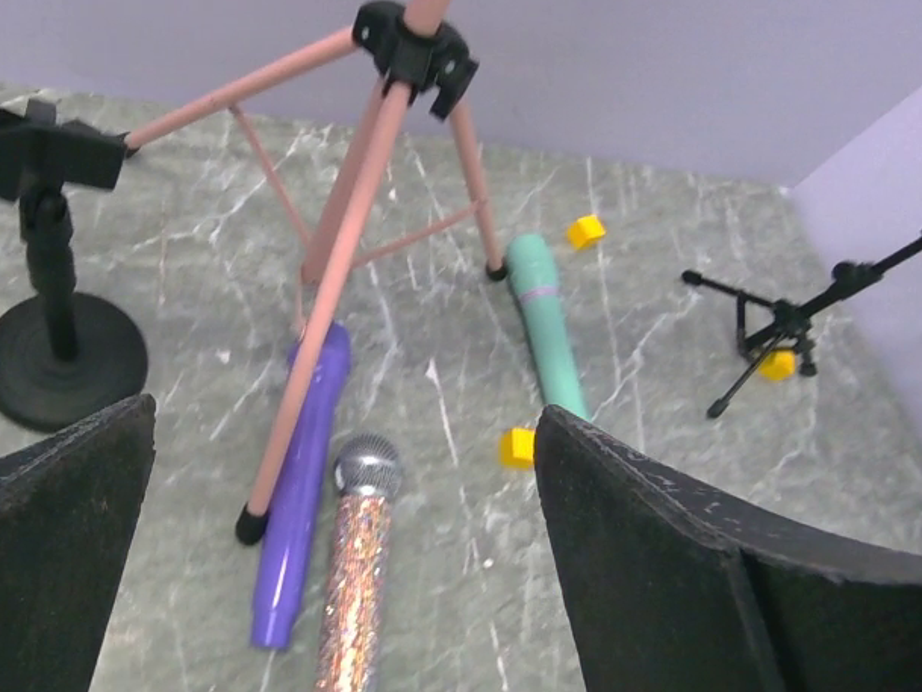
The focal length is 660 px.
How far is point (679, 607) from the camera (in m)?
0.079
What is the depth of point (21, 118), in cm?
27.5
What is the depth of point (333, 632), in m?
0.417
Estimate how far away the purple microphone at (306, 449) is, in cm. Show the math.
Real size ≈ 22.9 cm
Opposite edges: (266, 648), (332, 325)
Size in pixels = √((332 − 266)² + (648 − 325)²) = 330 px
Depth = focal length × real size ÷ size in pixels = 660 × 22.9 ÷ 330 = 45.8 cm
